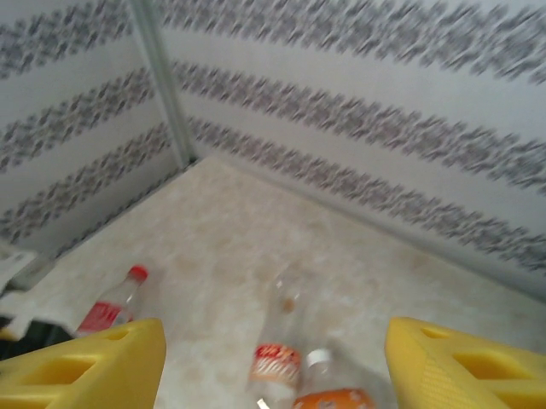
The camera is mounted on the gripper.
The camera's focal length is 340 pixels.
Does the surface at [73, 271] lie farther from the camera than the surface at [378, 72]?
[A] No
[B] Yes

B

Give the 3D distance separating the surface at [375, 283] and the surface at [378, 72].
[A] 323 millimeters
[B] 204 millimeters

A

camera-to-surface at [96, 269] minus camera-to-surface at [282, 35]?
[A] 21 millimeters
[B] 45 millimeters
[C] 213 millimeters
[D] 98 millimeters

D

Can you see whether the surface at [375, 283] or the surface at [355, 58] is farther from the camera?
[A] the surface at [375, 283]
[B] the surface at [355, 58]

A

how far the surface at [73, 271] from the surface at [282, 35]
[A] 287 millimeters
[B] 558 millimeters

B

